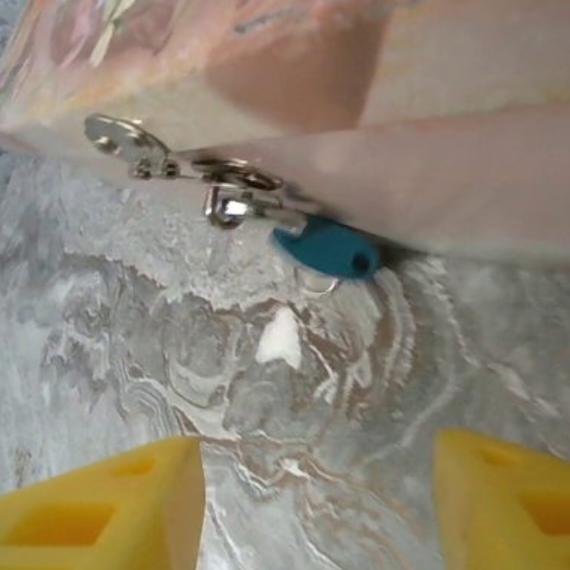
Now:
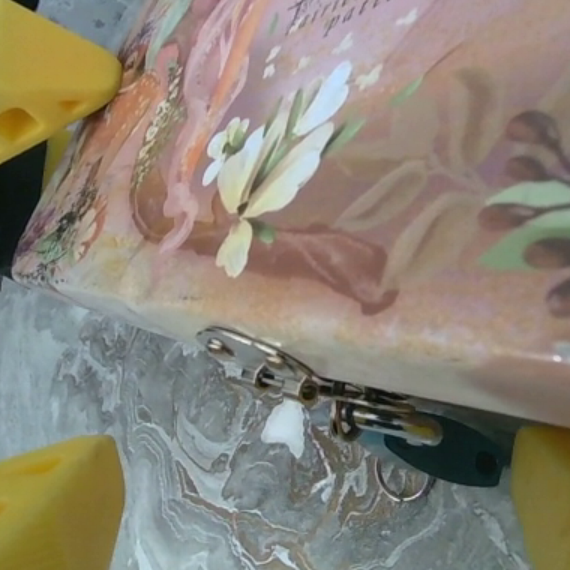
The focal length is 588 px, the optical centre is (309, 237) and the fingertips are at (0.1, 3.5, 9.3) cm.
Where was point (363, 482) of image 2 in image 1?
[367, 372]
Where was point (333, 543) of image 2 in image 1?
[344, 441]
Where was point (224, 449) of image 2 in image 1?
[219, 381]
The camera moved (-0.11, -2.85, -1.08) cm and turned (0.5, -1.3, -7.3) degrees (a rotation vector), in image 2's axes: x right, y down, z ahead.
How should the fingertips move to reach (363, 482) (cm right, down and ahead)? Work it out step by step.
Match in image 1: (367, 372)
Lens distortion: small
With the camera's turn undone = (367, 372) rotated by (-0.5, 1.3, 7.3) degrees = (363, 385)
Disparity in y = 385 − 482 = -97 px
Pixels from centre = 385 − 237 = 148 px
Depth = (focal length × move down − pixels from centre × move ahead) / disparity = (588 × (-2.85) − 148 × (-1.08)) / (-97) = (-1675.8 − (-159.84)) / (-97) = -1515.96 / (-97) = 15.6 cm
Right of the camera = (x − centre x) × depth / focal length = (363 − 309) × 15.6 / 588 = 1.4 cm
Down from the camera = (y − centre y) × depth / focal length = (482 − 237) × 15.6 / 588 = 6.5 cm
Offset = (right, down, depth) − fingertips = (1.4, 6.5, 15.6) − (0.1, 3.5, 9.3) = (1.3, 3.0, 6.3) cm
Between the fingers? no
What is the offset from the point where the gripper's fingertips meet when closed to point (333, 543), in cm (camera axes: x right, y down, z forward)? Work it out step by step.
Match in image 1: (344, 441)
Lens distortion: small
With the camera's turn undone = (344, 441) rotated by (-0.5, 1.3, 7.3) degrees = (331, 451)
Disparity in y = 451 − 543 = -92 px
Pixels from centre = 451 − 237 = 214 px
Depth = (focal length × move down − pixels from centre × move ahead) / disparity = (588 × (-2.85) − 214 × (-1.08)) / (-92) = (-1675.8 − (-231.12)) / (-92) = -1444.68 / (-92) = 15.7 cm
Right of the camera = (x − centre x) × depth / focal length = (333 − 309) × 15.7 / 588 = 0.6 cm
Down from the camera = (y − centre y) × depth / focal length = (543 − 237) × 15.7 / 588 = 8.2 cm
Offset = (right, down, depth) − fingertips = (0.6, 8.2, 15.7) − (0.1, 3.5, 9.3) = (0.5, 4.7, 6.4) cm
Between the fingers? no
